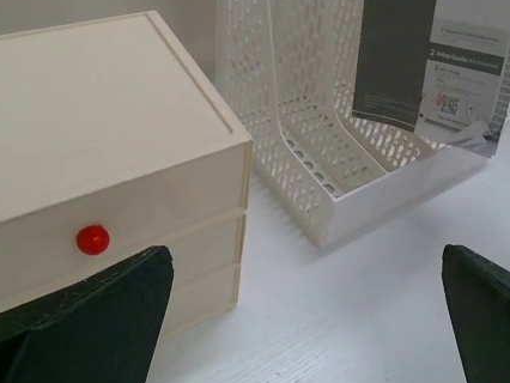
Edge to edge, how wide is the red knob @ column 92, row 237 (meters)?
I'd estimate 0.020 m.

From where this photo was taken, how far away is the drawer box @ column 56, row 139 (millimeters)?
Its depth is about 286 mm.

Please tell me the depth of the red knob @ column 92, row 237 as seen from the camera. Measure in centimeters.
That's 28.6 cm.

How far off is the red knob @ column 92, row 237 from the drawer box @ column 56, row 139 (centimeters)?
The distance is about 6.4 cm.

